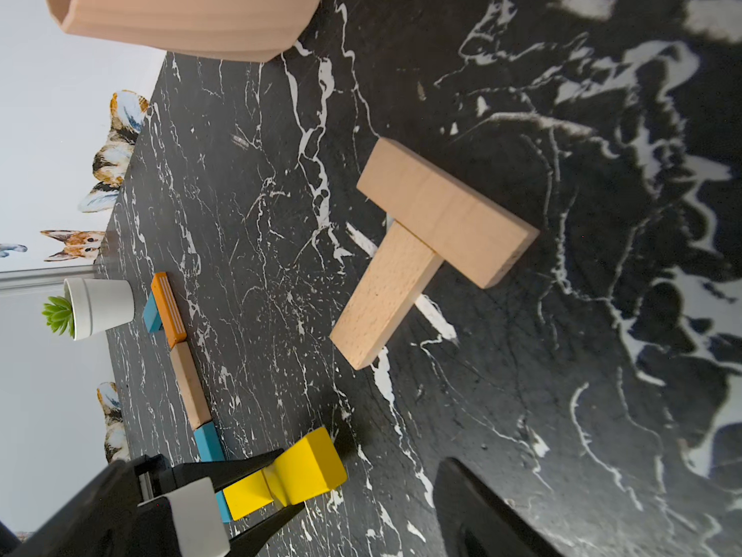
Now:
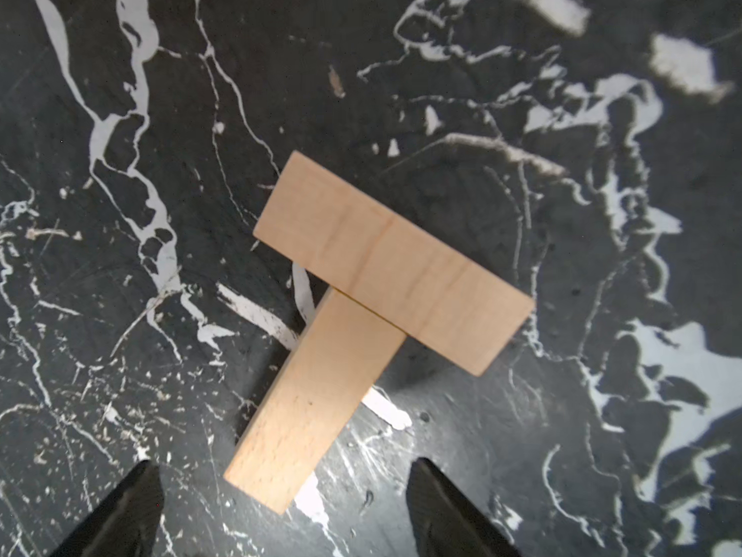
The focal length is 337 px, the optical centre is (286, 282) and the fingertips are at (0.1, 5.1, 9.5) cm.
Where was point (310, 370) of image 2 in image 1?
[377, 272]
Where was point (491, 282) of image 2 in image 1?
[493, 215]
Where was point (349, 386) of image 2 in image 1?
[398, 285]
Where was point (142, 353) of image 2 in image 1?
[307, 262]
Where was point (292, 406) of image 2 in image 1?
[366, 295]
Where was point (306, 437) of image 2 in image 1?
[372, 317]
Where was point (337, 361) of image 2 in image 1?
[393, 268]
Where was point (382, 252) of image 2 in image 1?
[422, 195]
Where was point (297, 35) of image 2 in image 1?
[401, 67]
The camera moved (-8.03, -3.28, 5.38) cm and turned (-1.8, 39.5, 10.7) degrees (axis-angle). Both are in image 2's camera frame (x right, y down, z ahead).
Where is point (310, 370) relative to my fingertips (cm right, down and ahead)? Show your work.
Same point in image 1: (377, 272)
Lens distortion: small
Corrected for the turn = (377, 272) rotated by (1.8, -39.5, -10.7) degrees = (130, 266)
Shift in x = 130 - 310 = -180 px
Pixels from centre = 130 - 286 = -156 px
Depth = (focal length · move right - pixels from centre · move ahead) / shift = (337 · (-8.03) - (-156) · 5.38) / (-180) = (-2706.11 - (-839.28)) / (-180) = -1866.83 / (-180) = 10.4 cm
Right of the camera ≈ 0.8 cm
Down from the camera ≈ 2.5 cm
From the fingertips = (right, down, depth) - fingertips = (0.8, 2.5, 10.4) - (0.1, 5.1, 9.5) = (0.7, -2.6, 0.9) cm
Between the fingers? no
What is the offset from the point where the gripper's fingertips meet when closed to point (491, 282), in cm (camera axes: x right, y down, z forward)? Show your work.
Same point in image 1: (493, 215)
Lens distortion: small
Corrected for the turn = (493, 215) rotated by (1.8, -39.5, -10.7) degrees = (226, 201)
Shift in x = 226 - 491 = -265 px
Pixels from centre = 226 - 286 = -60 px
Depth = (focal length · move right - pixels from centre · move ahead) / shift = (337 · (-8.03) - (-60) · 5.38) / (-265) = (-2706.11 - (-322.8)) / (-265) = -2383.31 / (-265) = 9.0 cm
Right of the camera = (x - centre x) · depth / focal length = (491 - 286) · 9.0 / 337 = 5.5 cm
Down from the camera = (y - centre y) · depth / focal length = (282 - 282) · 9.0 / 337 = 0.0 cm
From the fingertips = (right, down, depth) - fingertips = (5.5, 0.0, 9.0) - (0.1, 5.1, 9.5) = (5.4, -5.1, -0.5) cm
Between the fingers? no
